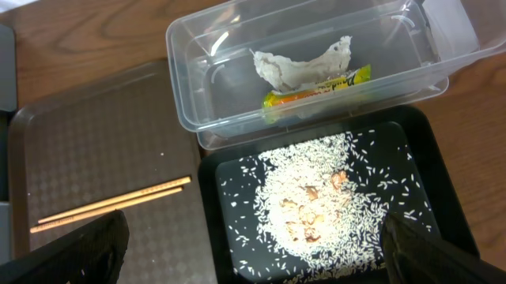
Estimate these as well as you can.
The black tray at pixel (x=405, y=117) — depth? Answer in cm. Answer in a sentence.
Relative to the camera, the black tray at pixel (x=405, y=117) sits at a depth of 30.8 cm.
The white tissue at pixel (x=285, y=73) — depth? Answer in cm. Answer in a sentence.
Relative to the camera, the white tissue at pixel (x=285, y=73) sits at a depth of 33.0 cm.
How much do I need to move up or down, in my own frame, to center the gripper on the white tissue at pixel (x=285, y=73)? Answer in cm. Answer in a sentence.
In the end effector frame, the vertical misalignment between the approach axis and the white tissue at pixel (x=285, y=73) is 1.3 cm up.
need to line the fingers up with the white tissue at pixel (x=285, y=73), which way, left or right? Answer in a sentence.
To bring the tool in line with the white tissue at pixel (x=285, y=73), nudge it right.
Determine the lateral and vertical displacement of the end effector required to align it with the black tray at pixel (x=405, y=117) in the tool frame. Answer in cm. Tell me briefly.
You'd move 18.5 cm to the right and 3.1 cm down.
